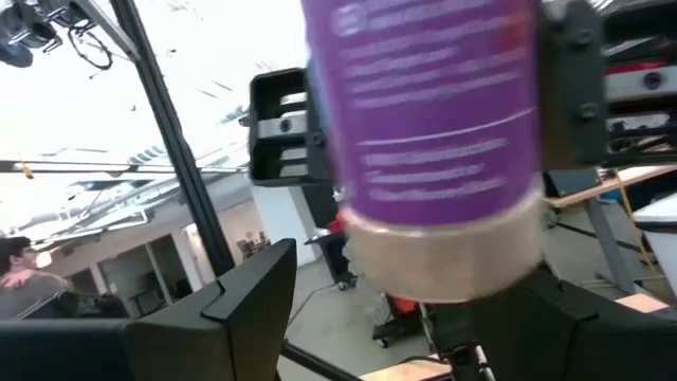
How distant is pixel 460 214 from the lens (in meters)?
0.061

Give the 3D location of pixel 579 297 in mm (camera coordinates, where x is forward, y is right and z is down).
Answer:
(65, 46, 20)

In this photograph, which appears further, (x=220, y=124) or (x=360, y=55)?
(x=220, y=124)

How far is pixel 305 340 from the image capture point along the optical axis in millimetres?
3390

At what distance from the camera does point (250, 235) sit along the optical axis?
4655 millimetres

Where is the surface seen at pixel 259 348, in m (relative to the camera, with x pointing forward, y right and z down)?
(0.073, -0.017, 0.033)

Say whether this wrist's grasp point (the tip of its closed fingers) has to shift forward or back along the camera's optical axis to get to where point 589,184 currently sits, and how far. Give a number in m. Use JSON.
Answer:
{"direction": "forward", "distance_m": 1.883}

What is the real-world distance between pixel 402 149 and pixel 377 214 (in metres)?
0.015

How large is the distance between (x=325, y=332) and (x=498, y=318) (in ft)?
11.685

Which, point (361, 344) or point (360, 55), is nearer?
point (360, 55)

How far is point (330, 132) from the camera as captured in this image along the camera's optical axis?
0.070 meters

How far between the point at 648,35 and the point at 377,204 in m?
0.137

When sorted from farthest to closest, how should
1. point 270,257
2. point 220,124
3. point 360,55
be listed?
point 220,124
point 270,257
point 360,55

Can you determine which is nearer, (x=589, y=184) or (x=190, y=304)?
(x=190, y=304)

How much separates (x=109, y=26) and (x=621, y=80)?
0.766 meters

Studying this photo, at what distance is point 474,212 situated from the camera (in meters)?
0.061

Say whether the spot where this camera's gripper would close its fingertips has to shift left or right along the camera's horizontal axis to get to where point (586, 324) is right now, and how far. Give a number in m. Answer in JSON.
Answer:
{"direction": "right", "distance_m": 0.030}

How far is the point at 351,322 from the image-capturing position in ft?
11.122

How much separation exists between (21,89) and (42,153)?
0.904 metres

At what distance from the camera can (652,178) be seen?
1.980 m

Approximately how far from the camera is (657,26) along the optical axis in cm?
12.3

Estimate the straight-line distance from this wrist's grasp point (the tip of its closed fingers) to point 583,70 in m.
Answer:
0.092

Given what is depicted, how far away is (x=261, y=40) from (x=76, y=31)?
5.686 ft

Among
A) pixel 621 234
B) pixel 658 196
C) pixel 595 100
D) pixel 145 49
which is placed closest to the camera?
pixel 595 100

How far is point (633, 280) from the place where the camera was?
221.2 centimetres

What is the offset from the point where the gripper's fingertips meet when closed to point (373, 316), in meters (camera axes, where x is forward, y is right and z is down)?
(2.885, 0.290, 1.069)

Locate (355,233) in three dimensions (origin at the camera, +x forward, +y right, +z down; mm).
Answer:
(74, 4, 9)
